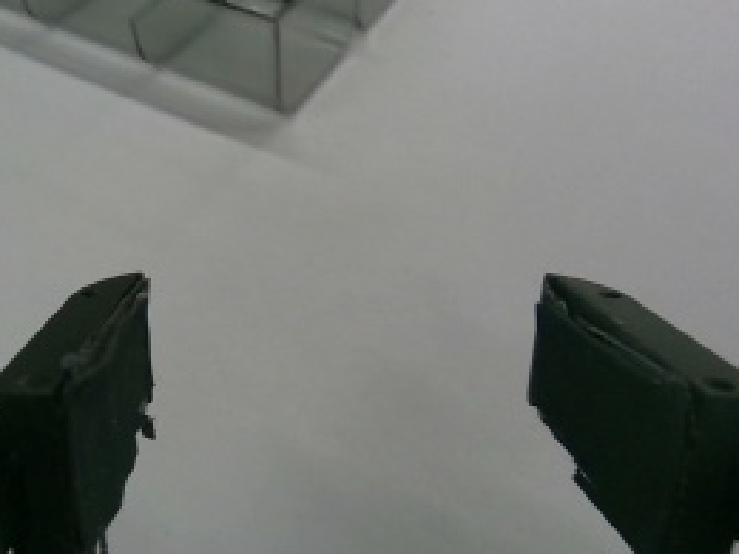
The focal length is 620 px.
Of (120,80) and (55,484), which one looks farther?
(120,80)

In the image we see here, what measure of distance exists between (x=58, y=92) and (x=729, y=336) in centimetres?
24.3

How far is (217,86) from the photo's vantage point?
0.235m

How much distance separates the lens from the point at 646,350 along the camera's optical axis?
80mm

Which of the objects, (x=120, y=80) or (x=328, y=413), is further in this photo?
(x=120, y=80)

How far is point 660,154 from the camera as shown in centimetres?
23.0

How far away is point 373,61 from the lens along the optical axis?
0.251 m

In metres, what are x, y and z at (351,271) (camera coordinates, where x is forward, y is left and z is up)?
(0.191, 0.006, 0.002)

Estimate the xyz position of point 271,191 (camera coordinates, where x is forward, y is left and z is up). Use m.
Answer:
(0.207, 0.033, 0.029)

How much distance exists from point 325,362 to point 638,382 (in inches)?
4.10

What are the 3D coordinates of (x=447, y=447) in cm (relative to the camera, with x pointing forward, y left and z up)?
(16.2, -1.9, -4.4)

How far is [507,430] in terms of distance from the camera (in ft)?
0.545

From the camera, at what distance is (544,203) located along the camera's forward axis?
0.697 ft

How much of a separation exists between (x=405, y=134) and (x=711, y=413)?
17.1cm

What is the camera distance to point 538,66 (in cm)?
25.6

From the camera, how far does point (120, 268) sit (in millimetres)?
184

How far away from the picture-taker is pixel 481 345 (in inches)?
7.09

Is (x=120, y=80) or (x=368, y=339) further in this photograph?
(x=120, y=80)

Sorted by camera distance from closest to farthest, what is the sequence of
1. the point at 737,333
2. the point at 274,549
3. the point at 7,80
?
1. the point at 274,549
2. the point at 737,333
3. the point at 7,80

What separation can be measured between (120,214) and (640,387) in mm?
167

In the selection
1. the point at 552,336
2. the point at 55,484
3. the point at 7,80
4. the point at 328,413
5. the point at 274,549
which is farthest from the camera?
the point at 7,80

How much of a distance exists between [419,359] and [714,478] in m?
0.105

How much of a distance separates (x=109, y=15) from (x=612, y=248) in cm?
20.1
